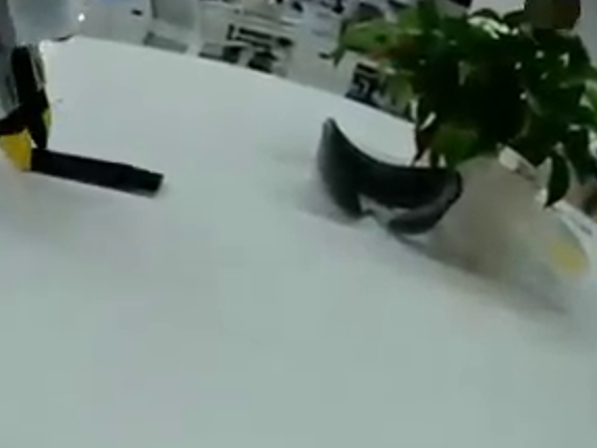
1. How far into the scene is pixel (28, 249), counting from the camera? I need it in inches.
~10.8 inches
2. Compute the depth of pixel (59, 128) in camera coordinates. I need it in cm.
~46.3 centimetres
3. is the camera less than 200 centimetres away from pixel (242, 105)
Yes
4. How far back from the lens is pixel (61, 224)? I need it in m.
~0.311 metres
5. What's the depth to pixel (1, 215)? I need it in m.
~0.294 metres
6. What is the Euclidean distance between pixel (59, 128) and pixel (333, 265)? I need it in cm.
~35.7 centimetres
